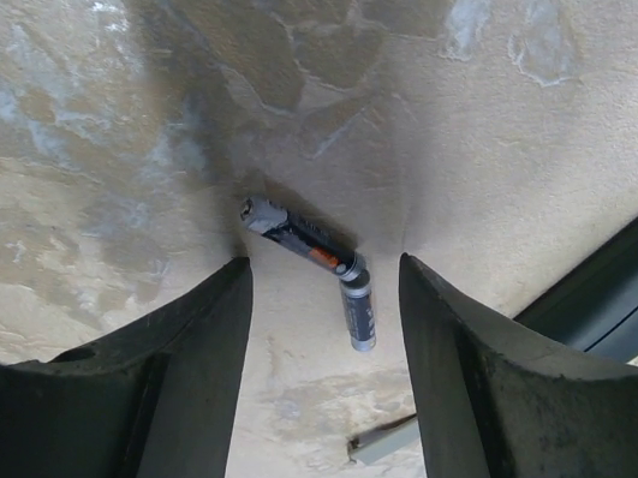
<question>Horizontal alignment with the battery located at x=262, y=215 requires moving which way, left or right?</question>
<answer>Left</answer>
